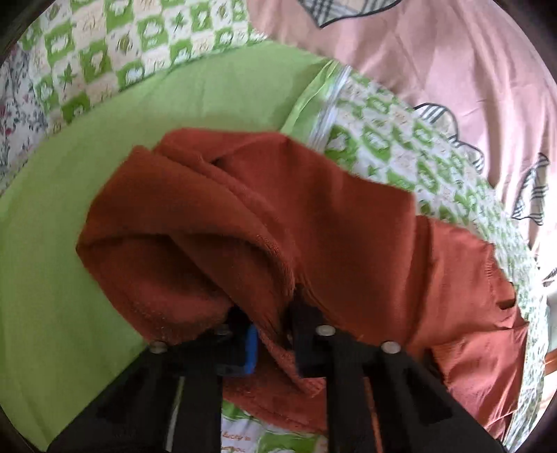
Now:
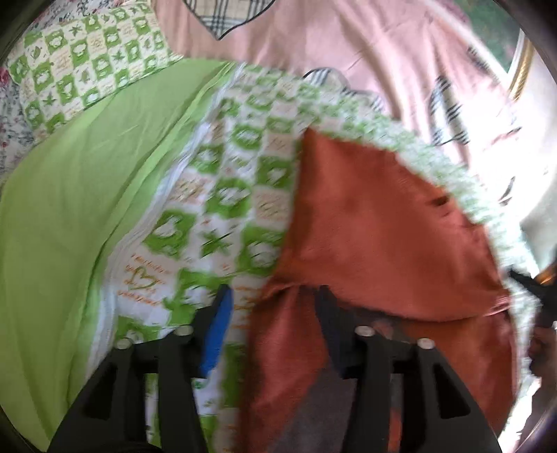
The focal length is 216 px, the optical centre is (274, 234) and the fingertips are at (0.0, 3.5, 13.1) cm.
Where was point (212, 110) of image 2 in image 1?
[316, 140]
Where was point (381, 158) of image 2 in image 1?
[483, 259]
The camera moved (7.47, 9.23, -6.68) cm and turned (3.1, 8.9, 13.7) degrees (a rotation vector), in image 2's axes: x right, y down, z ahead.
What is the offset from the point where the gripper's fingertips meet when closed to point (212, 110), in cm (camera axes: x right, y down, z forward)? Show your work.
Match in image 1: (316, 140)
Lens distortion: too large to triangulate
Depth ≈ 24.1 cm
Right of the camera ≈ -8.2 cm
Down from the camera ≈ -16.3 cm
Offset = (right, down, depth) - fingertips = (-8.2, -16.3, 24.1) - (0.0, 3.5, 13.1) = (-8.2, -19.8, 11.0) cm
If I closed now, would that point be between the fingertips? no
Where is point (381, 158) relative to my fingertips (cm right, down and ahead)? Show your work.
Match in image 1: (483, 259)
Lens distortion: large, but it mostly cancels out here
With the camera's turn undone = (483, 259) rotated by (-3.1, -8.9, -13.7) degrees = (428, 226)
Shift in y = 226 - 158 = 68 px
Pixels from centre = 226 - 234 = -8 px
Depth = (focal length × move down - pixels from centre × move ahead) / shift = (216 × 9.23 - (-8) × (-6.68)) / 68 = (1993.68 - 53.44) / 68 = 1940.24 / 68 = 28.5 cm
Right of the camera ≈ 16.3 cm
Down from the camera ≈ -11.6 cm
Offset = (right, down, depth) - fingertips = (16.3, -11.6, 28.5) - (0.0, 3.5, 13.1) = (16.3, -15.1, 15.4) cm
If I closed now, would that point be between the fingertips? no
